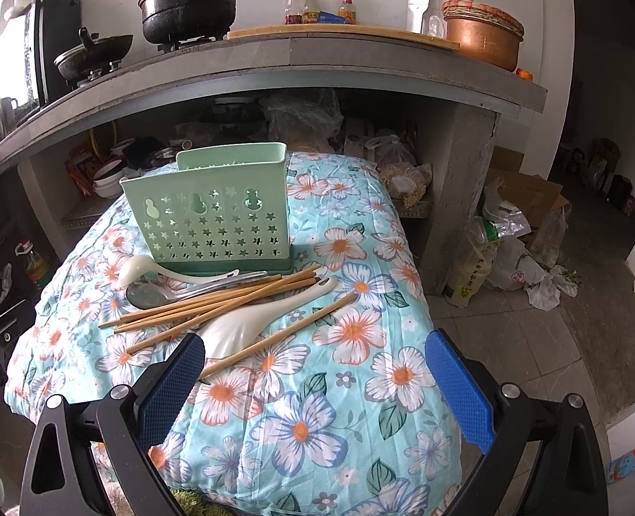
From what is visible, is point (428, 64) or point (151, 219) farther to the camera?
point (428, 64)

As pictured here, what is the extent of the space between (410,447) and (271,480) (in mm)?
113

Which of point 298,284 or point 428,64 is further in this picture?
point 428,64

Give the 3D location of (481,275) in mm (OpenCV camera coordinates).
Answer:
(571, 61, 826)

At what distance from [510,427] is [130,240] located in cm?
45.8

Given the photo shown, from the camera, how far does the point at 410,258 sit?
0.358m

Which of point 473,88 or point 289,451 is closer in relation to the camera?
point 289,451

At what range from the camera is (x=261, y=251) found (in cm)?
31.3

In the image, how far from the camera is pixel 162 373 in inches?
3.01

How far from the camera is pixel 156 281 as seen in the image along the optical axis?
0.298m

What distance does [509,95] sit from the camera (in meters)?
0.420

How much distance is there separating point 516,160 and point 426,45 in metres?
1.045

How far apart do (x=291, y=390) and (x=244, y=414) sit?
47mm

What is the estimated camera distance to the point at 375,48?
38.9cm

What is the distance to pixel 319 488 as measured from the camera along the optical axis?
5.92 inches

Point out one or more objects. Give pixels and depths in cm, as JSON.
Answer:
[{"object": "white rice paddle", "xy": [245, 326], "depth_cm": 25.7}]

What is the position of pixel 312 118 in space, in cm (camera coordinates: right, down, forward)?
(-1.2, -33.8, 59.7)

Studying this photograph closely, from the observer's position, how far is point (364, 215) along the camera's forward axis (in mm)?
402
